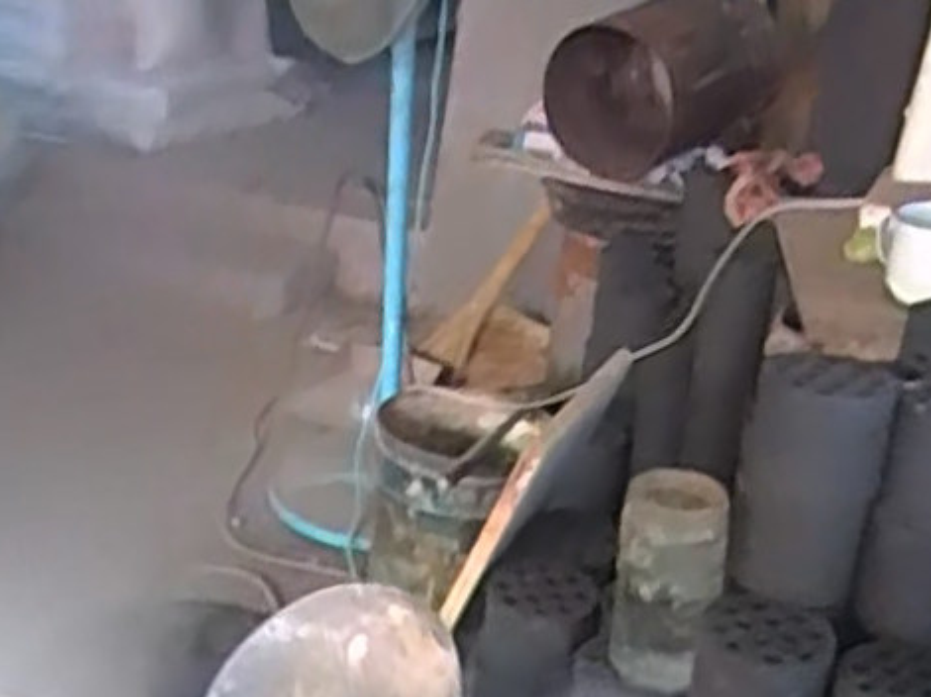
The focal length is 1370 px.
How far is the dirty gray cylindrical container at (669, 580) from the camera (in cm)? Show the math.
Opposite edges: (683, 468), (657, 692)
Real span: about 18.3 cm
Span in the image = sqrt((683 - 657)^2 + (692 - 468)^2) = 226 px
Distance from the camera = focal length * real span / span in the image = 1370 * 18.3 / 226 = 110.9 cm
